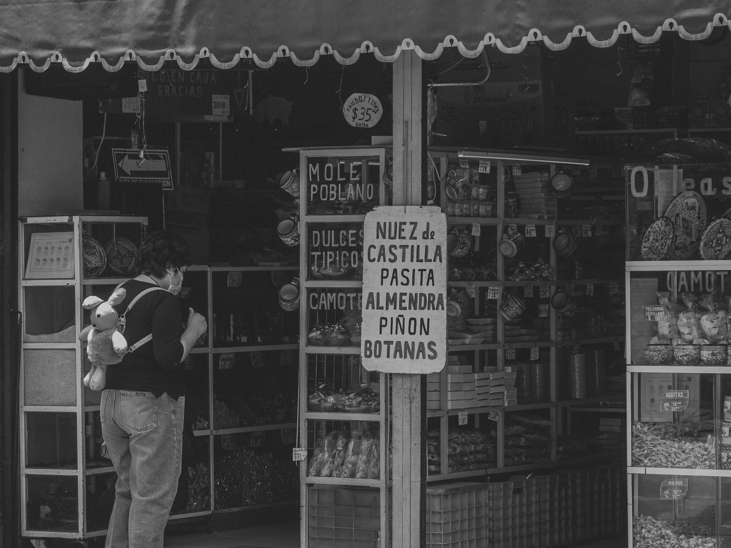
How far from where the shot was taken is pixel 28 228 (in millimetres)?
15537

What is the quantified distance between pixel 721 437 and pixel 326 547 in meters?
2.84

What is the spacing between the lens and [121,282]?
15.8 m

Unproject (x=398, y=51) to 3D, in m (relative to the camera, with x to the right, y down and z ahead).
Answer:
(0.17, -1.13, 12.30)

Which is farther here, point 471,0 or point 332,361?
point 332,361

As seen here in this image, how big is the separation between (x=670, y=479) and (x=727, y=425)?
0.44 metres

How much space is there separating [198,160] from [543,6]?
279 inches

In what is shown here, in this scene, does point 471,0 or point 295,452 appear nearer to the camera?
point 471,0

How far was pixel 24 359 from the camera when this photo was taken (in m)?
15.5

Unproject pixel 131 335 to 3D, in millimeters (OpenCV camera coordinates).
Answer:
(-1340, 351, 13940)

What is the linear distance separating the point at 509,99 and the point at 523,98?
6.5 inches

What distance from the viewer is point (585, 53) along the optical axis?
1965 centimetres

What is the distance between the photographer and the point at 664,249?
1328 centimetres

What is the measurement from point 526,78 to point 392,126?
6.14ft

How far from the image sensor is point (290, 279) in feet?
59.0

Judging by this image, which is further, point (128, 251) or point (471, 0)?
point (128, 251)

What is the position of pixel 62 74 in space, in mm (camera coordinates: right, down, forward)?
(-1923, -1267, 15445)

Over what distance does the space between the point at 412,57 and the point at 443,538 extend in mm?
2916

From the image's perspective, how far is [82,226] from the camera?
15.4 m

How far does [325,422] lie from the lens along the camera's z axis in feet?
48.6

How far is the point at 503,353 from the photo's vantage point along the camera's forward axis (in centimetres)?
1561
